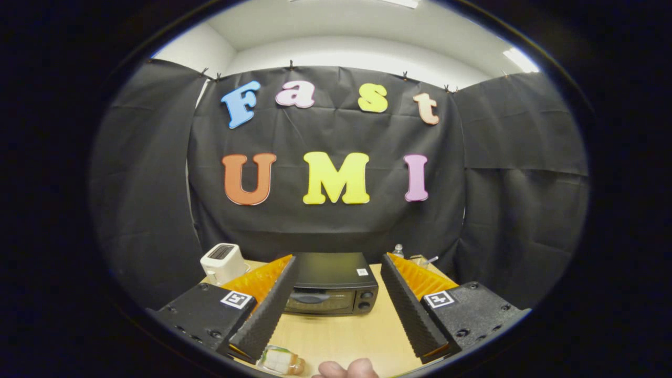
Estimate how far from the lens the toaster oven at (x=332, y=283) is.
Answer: Around 401 millimetres.
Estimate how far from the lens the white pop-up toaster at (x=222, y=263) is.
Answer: Around 445 millimetres.
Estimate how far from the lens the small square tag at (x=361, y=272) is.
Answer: Around 466 millimetres.
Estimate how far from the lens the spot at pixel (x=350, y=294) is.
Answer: Around 376 millimetres.
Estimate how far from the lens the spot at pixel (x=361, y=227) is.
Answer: Around 870 millimetres.
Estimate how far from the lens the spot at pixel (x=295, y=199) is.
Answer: Around 830 millimetres.
